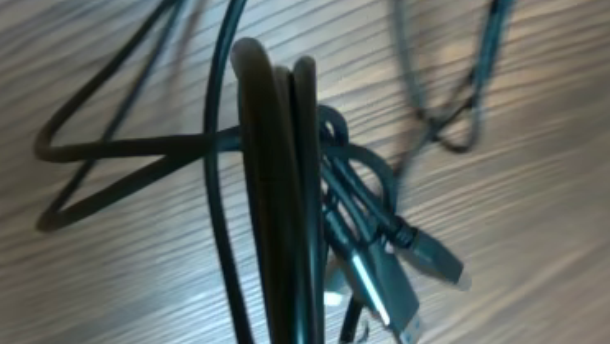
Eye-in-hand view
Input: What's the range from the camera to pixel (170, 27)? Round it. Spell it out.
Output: Twenty-five centimetres
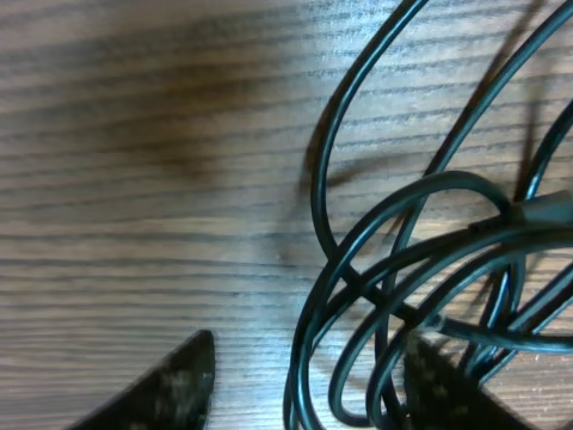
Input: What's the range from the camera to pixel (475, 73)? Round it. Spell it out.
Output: Twelve centimetres
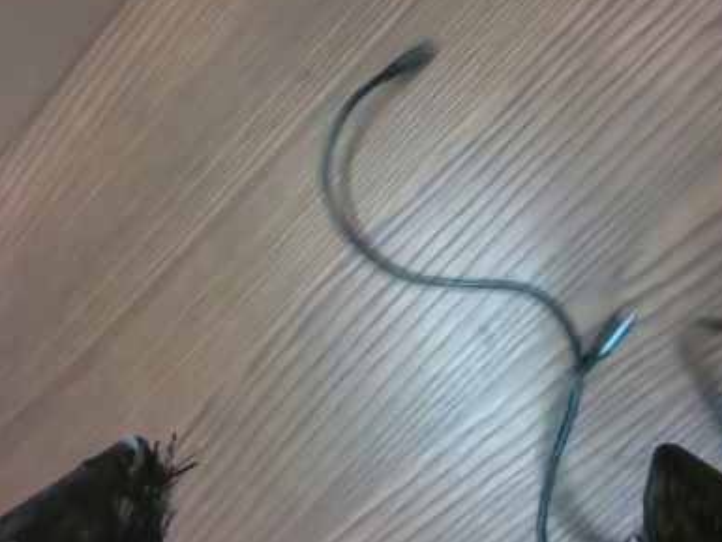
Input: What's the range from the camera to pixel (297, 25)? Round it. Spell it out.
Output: Forty-one centimetres
